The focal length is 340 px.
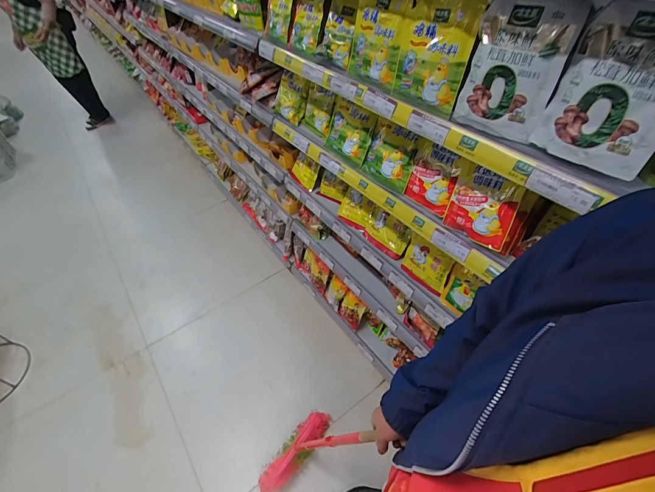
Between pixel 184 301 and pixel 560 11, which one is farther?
pixel 184 301

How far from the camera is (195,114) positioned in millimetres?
2009

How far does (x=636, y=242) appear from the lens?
198 mm

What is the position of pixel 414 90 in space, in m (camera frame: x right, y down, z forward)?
(0.164, -0.292, 0.637)

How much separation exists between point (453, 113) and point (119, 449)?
154.2 centimetres

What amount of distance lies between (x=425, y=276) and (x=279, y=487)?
0.845 meters

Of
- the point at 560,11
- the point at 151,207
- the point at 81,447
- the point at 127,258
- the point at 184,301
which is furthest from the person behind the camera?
the point at 151,207

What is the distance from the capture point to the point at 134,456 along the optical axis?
1.233 metres

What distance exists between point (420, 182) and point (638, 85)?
414 millimetres

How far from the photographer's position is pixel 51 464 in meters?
1.242

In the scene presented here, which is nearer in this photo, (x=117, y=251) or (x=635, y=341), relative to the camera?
(x=635, y=341)

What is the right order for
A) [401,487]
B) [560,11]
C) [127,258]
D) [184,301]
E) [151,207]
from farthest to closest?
[151,207] → [127,258] → [184,301] → [560,11] → [401,487]

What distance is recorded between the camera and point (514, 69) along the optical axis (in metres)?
0.500

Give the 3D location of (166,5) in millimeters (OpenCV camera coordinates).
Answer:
(-655, -980, 1379)

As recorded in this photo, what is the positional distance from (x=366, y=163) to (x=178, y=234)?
1.493m

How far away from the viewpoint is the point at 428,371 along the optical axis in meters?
0.497

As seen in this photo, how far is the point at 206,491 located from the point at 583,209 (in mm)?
1348

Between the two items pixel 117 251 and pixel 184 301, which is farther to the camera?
pixel 117 251

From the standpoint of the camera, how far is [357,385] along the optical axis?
55.24 inches

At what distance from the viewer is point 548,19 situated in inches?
18.39

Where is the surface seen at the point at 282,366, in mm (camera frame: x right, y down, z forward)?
(-196, 523, 1466)

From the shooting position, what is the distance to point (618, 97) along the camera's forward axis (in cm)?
41.9

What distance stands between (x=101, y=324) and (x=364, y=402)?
4.205 ft
